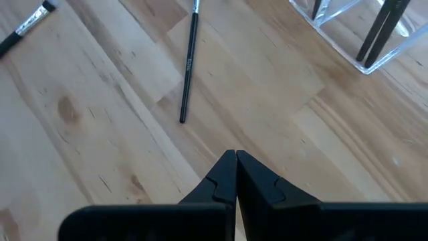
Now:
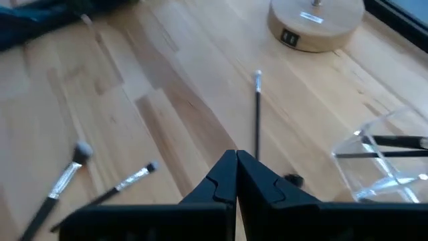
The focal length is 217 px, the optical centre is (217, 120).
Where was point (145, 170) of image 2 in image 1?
[42, 8]
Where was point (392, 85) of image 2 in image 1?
out of view
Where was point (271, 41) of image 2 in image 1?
out of view
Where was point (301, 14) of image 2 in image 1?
out of view
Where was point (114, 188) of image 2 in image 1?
[15, 33]
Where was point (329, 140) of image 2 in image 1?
out of view
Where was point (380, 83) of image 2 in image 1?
out of view
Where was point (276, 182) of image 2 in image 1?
on the gripper
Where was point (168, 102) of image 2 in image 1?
out of view
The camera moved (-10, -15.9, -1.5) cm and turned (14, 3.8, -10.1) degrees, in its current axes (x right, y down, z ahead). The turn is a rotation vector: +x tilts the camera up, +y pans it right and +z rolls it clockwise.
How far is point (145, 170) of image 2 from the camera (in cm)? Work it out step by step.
Match in image 1: (42, 8)
Lens distortion: small
With the camera's turn undone = (42, 8) rotated by (-14, -3.8, 10.1) degrees = (55, 37)
Shift in y = 37 − 170 = -133 px
Pixels from centre = 37 − 120 = -83 px
Depth = (focal length × move down − pixels from centre × move ahead) ÷ shift = (217 × (-15.9) − (-83) × (-1.5)) ÷ (-133) = (-3450.3 − 124.5) ÷ (-133) = -3574.8 ÷ (-133) = 26.9 cm
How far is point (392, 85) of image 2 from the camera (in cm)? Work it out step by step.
Match in image 1: out of view, so can't triangulate
Estimated depth ≈ 30.3 cm
